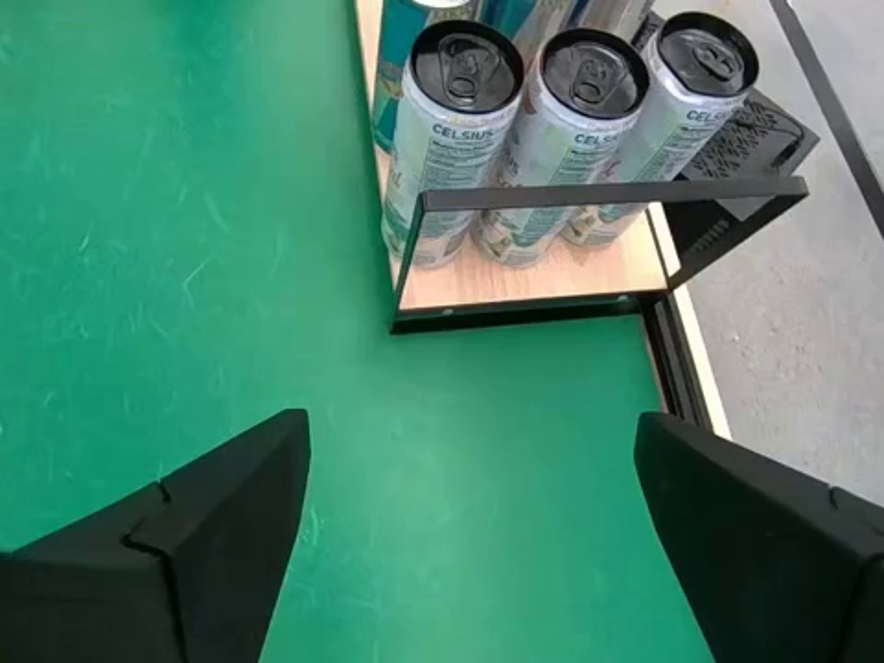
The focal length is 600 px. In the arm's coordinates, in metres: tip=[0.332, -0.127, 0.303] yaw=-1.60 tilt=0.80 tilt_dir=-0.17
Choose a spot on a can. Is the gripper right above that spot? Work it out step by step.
Can: at (590, 80)
Spot straight below the gripper: (367, 559)
Offset right in the picture ≈ 0.083 m
Offset up in the picture ≈ 0.198 m
Picture right, in the arm's axes = (cos(yaw), sin(yaw)) = (cos(-1.60), sin(-1.60)) = (-0.029, -1.000)
Picture up, in the arm's axes = (-sin(yaw), cos(yaw)) = (1.000, -0.029)
Move = offset right * picture right + offset up * picture up = 0.083 * (-0.029, -1.000) + 0.198 * (1.000, -0.029) = (0.196, -0.089) m
New position = tip + move = (0.332, -0.127) + (0.196, -0.089) = (0.528, -0.216) m
Length of the move = sqrt(0.196^2 + (-0.089)^2) = 0.215 m
Lined up (within 0.02 m)? 0.215 >= 0.02, so no
